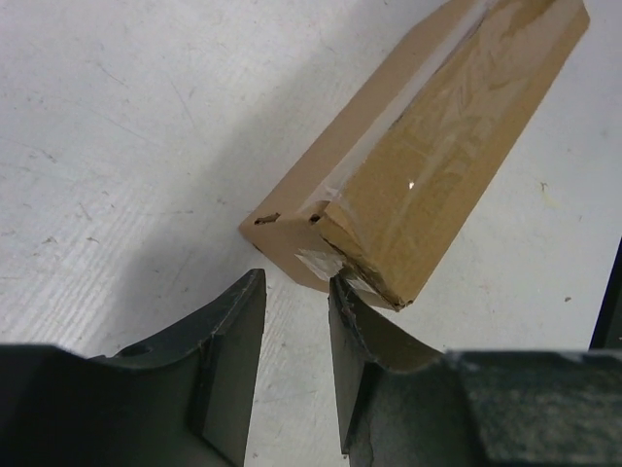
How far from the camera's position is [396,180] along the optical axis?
130 millimetres

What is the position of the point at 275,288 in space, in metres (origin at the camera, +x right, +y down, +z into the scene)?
(-0.018, 0.028, 0.212)

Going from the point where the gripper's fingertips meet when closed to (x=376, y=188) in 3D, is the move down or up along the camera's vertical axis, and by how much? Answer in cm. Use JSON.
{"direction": "up", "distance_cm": 3.3}

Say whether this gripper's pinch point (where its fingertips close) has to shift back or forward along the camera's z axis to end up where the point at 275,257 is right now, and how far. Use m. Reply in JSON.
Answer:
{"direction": "forward", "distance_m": 0.046}

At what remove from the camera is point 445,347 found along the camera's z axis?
0.837 ft

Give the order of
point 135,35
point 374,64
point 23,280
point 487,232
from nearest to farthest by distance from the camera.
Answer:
point 23,280 → point 135,35 → point 374,64 → point 487,232

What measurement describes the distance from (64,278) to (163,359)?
0.452ft

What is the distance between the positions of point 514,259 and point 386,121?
0.201 meters

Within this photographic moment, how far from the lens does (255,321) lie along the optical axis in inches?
4.93

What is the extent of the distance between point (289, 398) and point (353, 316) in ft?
0.442

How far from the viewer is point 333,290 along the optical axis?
0.420 ft

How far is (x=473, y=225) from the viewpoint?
27.0 cm

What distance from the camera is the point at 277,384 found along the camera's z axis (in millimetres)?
210

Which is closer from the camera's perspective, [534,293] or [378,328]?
[378,328]

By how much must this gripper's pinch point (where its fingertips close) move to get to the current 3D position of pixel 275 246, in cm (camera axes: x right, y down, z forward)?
(-1.0, -1.3, 2.5)

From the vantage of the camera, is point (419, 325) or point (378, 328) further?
point (419, 325)

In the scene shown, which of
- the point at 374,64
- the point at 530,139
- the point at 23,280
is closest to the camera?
the point at 23,280

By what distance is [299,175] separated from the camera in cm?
18.3

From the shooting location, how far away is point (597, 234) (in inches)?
12.77

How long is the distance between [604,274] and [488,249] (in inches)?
5.36

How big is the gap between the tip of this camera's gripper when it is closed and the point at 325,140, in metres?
0.087

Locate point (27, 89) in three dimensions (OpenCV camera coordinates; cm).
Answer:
(-12.9, -6.8, 17.3)

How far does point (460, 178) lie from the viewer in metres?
0.143

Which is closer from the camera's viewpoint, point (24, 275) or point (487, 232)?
point (24, 275)

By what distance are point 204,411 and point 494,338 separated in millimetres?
257

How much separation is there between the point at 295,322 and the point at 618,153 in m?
0.339

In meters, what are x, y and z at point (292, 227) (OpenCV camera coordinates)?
(-0.006, -0.004, 0.134)
